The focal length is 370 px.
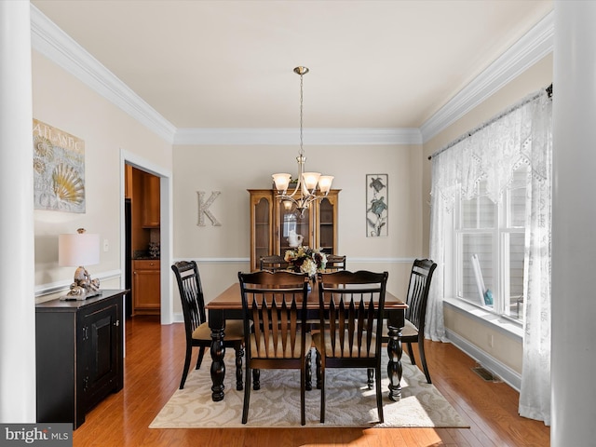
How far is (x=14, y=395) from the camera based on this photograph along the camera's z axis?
1258 mm

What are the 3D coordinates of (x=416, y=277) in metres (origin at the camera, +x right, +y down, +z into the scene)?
(1.09, 0.49, 3.35)

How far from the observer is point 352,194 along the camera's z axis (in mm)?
5207

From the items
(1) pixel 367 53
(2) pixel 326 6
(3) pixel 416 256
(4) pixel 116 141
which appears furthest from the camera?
(3) pixel 416 256

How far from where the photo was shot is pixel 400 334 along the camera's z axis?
8.67ft

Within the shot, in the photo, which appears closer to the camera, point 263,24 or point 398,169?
point 263,24

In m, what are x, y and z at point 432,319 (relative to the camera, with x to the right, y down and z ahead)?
(1.60, 1.15, 4.35)

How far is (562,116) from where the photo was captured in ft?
3.75

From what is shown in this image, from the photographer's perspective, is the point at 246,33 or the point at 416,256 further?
the point at 416,256

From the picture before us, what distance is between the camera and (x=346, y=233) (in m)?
5.21

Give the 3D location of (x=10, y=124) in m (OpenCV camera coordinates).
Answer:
(-0.98, -0.34, 1.25)

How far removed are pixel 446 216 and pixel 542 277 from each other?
200cm

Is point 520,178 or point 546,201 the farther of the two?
point 520,178

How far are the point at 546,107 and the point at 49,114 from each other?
3.48 metres

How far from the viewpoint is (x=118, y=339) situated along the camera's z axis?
290 centimetres

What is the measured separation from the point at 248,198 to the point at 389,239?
2.10 meters

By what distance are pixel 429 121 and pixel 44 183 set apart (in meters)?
4.15

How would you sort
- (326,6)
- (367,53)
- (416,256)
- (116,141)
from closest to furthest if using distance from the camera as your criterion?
(326,6)
(367,53)
(116,141)
(416,256)

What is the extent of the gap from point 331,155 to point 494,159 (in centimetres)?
242

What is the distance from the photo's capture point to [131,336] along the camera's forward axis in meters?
4.52

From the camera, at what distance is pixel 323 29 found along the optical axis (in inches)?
101

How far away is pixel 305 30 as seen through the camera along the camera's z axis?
8.45 feet

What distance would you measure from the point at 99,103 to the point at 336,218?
3002 millimetres
